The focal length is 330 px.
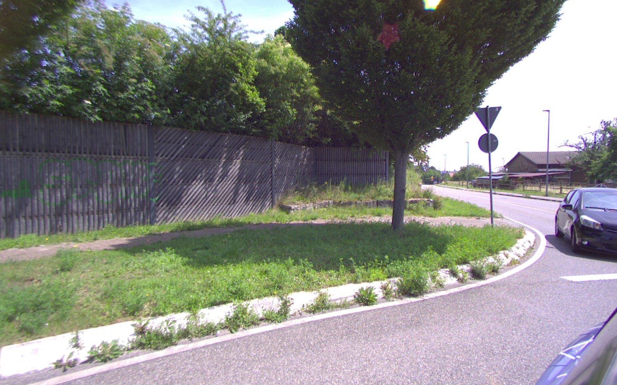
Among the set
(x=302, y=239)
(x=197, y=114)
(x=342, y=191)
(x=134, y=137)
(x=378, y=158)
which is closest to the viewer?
(x=302, y=239)

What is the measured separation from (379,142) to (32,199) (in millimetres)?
8637

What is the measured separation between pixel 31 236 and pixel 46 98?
312 cm

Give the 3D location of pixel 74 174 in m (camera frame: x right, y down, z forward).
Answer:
(-6.04, -0.44, 8.48)

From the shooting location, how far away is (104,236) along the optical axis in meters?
8.11

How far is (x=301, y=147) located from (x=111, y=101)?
8.66 m

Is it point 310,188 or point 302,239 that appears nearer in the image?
point 302,239

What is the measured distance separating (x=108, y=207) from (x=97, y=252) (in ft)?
11.3

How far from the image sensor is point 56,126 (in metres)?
8.16

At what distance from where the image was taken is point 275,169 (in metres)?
13.8

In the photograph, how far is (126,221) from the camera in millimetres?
9412

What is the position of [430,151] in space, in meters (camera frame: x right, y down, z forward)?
(12.38, -4.01, 33.79)

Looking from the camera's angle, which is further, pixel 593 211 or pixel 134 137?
pixel 134 137

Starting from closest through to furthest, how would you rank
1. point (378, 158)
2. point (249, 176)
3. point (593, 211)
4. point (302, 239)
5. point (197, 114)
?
point (302, 239) → point (593, 211) → point (197, 114) → point (249, 176) → point (378, 158)

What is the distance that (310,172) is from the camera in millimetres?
16711

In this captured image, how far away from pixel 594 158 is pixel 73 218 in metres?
46.5

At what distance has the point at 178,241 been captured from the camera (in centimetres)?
709

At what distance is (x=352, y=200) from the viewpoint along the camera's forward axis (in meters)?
15.3

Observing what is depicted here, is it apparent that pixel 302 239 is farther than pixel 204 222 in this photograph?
No

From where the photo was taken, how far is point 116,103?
8.77 meters

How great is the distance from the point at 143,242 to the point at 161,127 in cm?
409

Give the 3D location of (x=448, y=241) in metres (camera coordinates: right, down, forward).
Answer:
(2.67, 0.91, 6.35)

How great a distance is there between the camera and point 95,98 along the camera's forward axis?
874 centimetres
